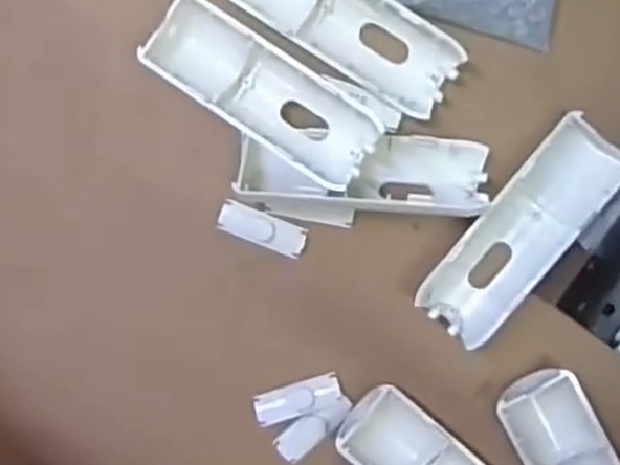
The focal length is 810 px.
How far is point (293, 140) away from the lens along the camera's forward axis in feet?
1.012

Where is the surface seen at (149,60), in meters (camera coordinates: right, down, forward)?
(-0.061, -0.066, 0.315)

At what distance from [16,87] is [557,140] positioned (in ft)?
0.757

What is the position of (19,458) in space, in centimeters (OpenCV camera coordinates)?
(-12.6, 9.8, 35.6)

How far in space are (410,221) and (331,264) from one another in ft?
0.119

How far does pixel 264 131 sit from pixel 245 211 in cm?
3.6

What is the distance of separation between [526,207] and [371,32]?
0.304ft

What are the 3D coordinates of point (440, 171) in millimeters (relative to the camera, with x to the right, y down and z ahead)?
(52, -24, 318)

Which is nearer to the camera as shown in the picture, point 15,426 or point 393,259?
point 393,259

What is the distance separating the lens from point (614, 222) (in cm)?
31.0

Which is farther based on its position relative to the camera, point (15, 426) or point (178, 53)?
point (15, 426)

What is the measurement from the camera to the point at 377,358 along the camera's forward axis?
12.87 inches

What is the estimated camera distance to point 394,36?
12.55 inches

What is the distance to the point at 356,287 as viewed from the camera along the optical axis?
327mm

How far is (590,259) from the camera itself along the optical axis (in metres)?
0.313

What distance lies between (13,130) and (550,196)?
9.11 inches

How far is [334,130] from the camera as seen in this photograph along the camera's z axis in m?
0.311

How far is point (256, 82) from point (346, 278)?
86 mm

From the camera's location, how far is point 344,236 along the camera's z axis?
326 mm

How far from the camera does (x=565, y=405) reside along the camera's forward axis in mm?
318
